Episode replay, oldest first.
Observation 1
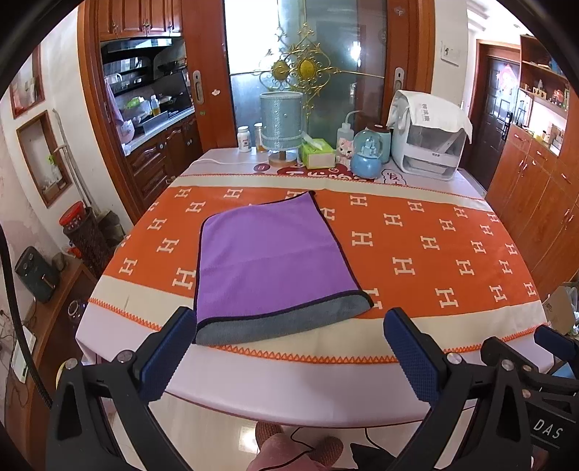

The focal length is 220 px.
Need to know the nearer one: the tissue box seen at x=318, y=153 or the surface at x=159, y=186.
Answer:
Of the surface at x=159, y=186 and the tissue box seen at x=318, y=153, the one nearer the lens is the tissue box seen at x=318, y=153.
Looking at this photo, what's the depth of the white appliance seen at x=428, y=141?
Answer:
Along the camera's viewing axis, the white appliance seen at x=428, y=141 is 61.4 cm out.
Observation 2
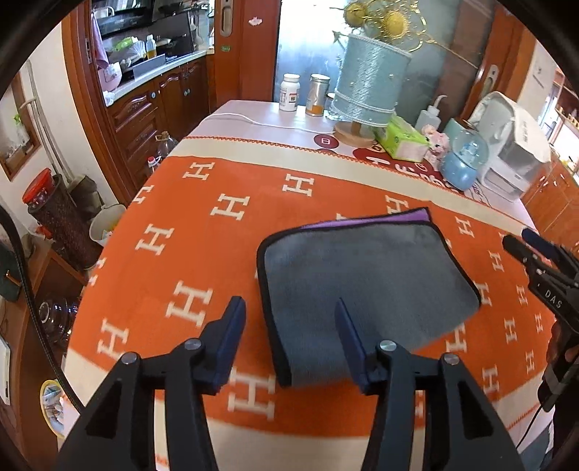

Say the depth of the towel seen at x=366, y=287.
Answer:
The range from the camera to the towel seen at x=366, y=287 is 24.5 cm.
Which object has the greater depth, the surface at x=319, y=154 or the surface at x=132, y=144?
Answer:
Seen from the camera, of the surface at x=319, y=154 and the surface at x=132, y=144 the further one is the surface at x=132, y=144.
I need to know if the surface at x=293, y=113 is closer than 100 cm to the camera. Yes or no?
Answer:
yes
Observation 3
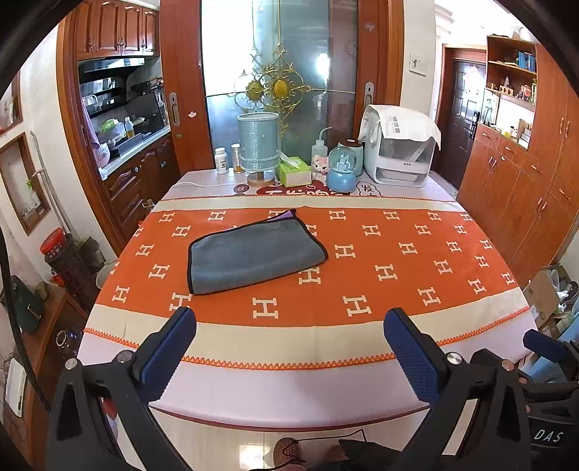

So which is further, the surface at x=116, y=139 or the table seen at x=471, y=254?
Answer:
When the surface at x=116, y=139 and the table seen at x=471, y=254 are compared by camera distance, the farther is the surface at x=116, y=139.
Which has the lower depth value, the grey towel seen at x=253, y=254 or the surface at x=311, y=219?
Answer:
Of the grey towel seen at x=253, y=254 and the surface at x=311, y=219, the shallower in depth is the grey towel seen at x=253, y=254.
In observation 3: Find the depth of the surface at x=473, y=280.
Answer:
The surface at x=473, y=280 is at a depth of 42.5 cm.
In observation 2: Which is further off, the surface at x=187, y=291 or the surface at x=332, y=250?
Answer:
Of the surface at x=187, y=291 and the surface at x=332, y=250, the one with the larger depth is the surface at x=332, y=250.
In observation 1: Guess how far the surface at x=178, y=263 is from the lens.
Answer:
Seen from the camera, the surface at x=178, y=263 lies at a depth of 43.2 cm.
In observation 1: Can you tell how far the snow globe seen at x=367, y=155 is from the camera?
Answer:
The snow globe seen at x=367, y=155 has a depth from the camera of 63.1 cm.
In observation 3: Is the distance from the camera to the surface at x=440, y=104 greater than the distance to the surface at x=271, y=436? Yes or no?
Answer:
yes
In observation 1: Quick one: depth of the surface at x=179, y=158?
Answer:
The depth of the surface at x=179, y=158 is 178.9 cm.
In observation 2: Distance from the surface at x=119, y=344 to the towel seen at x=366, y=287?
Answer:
As the crow flies, the towel seen at x=366, y=287 to the surface at x=119, y=344 is 30.0 cm.
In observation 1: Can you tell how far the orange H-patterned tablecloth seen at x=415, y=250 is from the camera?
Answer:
The orange H-patterned tablecloth seen at x=415, y=250 appears at a camera distance of 44.2 cm.
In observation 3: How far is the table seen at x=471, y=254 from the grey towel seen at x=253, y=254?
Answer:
The 3D distance between the table seen at x=471, y=254 and the grey towel seen at x=253, y=254 comes to 61.6 cm.
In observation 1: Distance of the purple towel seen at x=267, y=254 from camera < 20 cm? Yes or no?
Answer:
no
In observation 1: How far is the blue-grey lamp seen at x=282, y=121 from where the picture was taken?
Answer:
The distance from the camera to the blue-grey lamp seen at x=282, y=121 is 61.5 cm.
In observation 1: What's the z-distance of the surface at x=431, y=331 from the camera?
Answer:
The surface at x=431, y=331 has a depth from the camera of 30.4 cm.
